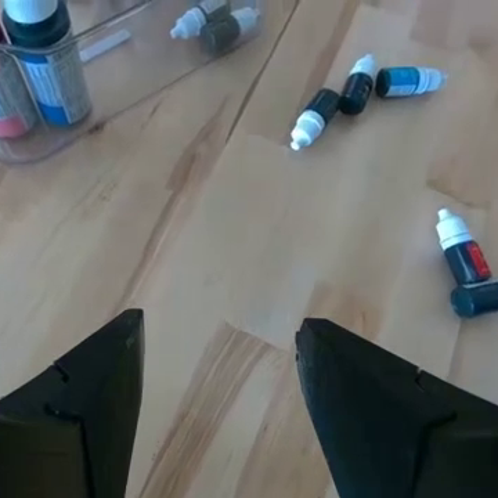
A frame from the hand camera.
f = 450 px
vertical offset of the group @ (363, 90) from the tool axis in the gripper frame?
up: 2.2 inches

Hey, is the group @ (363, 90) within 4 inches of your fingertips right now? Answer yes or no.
no

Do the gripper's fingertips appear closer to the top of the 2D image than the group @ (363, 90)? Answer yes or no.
no

